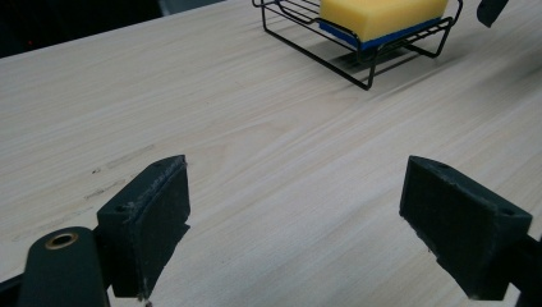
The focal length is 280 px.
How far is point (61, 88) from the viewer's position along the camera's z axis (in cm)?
31.2

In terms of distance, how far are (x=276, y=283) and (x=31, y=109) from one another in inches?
12.20

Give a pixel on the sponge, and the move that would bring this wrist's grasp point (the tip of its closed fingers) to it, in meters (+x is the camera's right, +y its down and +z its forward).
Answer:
[381, 14], offset (0.089, -0.129, 0.131)

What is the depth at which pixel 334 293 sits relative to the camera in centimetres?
14.6

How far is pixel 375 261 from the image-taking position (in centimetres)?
15.6

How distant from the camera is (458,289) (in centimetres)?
14.3

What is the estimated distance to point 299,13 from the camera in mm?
397

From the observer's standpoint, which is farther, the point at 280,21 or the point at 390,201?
the point at 280,21

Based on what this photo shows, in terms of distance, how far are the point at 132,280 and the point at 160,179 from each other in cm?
2.7

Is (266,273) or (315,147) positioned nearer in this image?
(266,273)

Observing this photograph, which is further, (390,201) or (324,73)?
(324,73)

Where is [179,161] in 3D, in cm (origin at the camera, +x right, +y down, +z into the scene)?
(-3.1, 0.3, 9.4)

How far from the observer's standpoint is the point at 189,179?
20.7cm

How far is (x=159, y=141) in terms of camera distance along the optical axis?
9.40 inches

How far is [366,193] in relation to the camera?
18.8cm

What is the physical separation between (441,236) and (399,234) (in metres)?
0.10

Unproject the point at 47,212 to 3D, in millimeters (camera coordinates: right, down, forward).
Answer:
(-157, 42, 194)

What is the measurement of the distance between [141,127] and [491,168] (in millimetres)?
285
